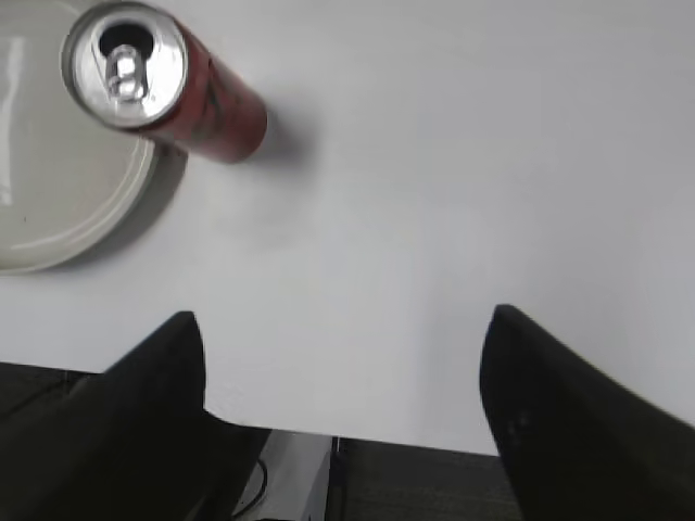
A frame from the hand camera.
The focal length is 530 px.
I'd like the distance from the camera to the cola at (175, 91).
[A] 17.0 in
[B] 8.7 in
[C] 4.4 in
[B] 8.7 in

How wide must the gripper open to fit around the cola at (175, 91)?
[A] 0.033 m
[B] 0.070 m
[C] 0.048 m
[C] 0.048 m

